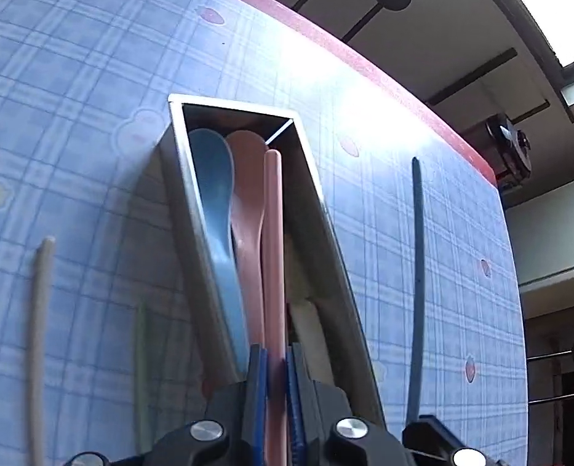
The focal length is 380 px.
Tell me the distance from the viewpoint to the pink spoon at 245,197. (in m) About 0.236 m.
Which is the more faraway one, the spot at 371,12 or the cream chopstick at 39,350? The spot at 371,12.
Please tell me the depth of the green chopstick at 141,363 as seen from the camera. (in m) About 0.177 m.
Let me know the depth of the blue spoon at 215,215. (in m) About 0.216 m.
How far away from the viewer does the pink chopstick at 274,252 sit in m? About 0.144 m.
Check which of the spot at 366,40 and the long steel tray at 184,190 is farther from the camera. The spot at 366,40.
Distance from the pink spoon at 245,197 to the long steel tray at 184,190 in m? About 0.056 m.
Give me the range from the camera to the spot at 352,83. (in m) About 0.413 m.
